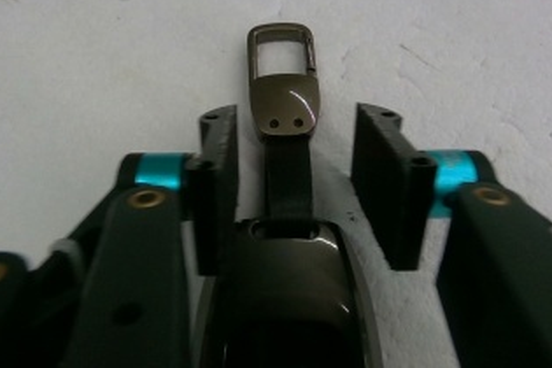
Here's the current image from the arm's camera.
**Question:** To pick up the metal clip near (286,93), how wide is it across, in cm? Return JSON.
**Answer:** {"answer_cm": 1.9}

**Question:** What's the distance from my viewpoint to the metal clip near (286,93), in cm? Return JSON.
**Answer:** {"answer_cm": 10.7}

